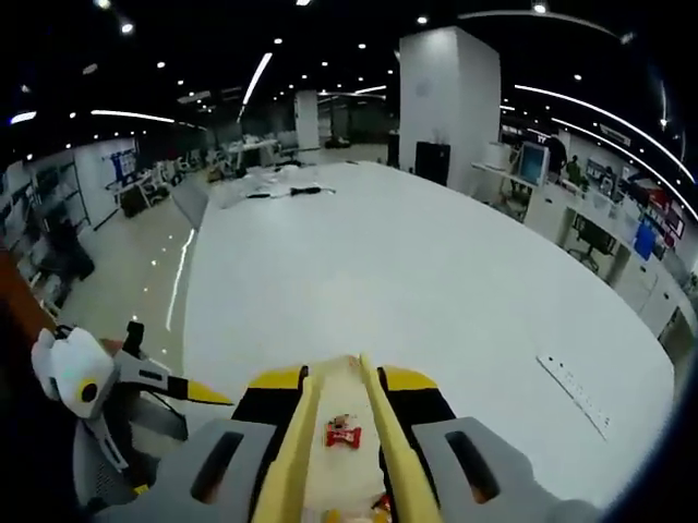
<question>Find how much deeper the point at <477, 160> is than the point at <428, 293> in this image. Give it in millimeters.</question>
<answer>1882 millimeters</answer>
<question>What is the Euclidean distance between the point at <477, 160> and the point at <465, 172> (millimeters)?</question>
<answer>311 millimeters</answer>
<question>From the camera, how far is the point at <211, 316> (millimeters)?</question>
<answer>412 millimeters</answer>
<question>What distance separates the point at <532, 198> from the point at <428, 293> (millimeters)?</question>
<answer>2019 millimeters</answer>
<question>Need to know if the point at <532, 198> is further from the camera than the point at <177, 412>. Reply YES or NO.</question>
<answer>YES</answer>
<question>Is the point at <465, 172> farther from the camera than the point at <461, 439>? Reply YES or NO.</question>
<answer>YES</answer>
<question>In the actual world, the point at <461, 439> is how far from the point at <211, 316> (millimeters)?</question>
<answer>483 millimeters</answer>
